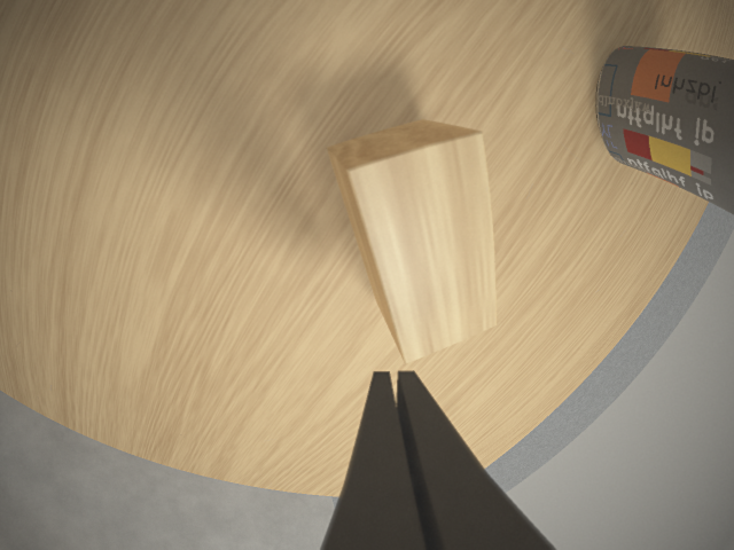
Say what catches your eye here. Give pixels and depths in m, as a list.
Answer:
- can [670, 118]: 0.086 m
- block [422, 230]: 0.093 m

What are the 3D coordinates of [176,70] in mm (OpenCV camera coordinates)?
(-68, -73, 87)

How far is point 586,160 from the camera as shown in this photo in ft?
0.478

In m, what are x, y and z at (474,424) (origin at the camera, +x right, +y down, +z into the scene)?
(0.092, 0.129, 0.251)

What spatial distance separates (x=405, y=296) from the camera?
10.3 cm

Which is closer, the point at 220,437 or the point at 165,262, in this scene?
the point at 165,262

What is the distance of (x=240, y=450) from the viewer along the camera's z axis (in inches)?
7.77

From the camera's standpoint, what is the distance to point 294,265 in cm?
13.8

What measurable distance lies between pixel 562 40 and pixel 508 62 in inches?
1.53

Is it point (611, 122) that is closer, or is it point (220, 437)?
point (611, 122)

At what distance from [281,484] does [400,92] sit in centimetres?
29.1

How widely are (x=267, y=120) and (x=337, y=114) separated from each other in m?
0.026

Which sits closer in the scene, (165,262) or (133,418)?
(165,262)

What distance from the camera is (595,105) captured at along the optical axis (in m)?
0.129

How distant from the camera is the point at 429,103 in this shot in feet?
0.380

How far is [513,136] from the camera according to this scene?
0.428ft

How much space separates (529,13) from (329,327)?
7.07 inches

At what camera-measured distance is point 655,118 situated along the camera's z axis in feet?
0.307
